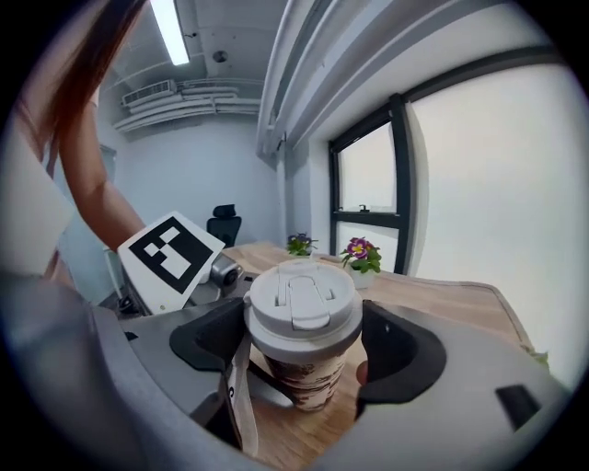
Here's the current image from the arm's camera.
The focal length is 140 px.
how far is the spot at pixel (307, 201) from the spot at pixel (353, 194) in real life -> About 0.53 m
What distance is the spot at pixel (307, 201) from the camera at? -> About 1.61 m
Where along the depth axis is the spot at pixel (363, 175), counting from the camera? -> About 1.15 m
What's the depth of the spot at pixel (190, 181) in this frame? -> About 1.88 m
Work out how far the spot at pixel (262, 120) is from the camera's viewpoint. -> About 1.25 m
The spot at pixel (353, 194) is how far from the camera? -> About 1.33 m
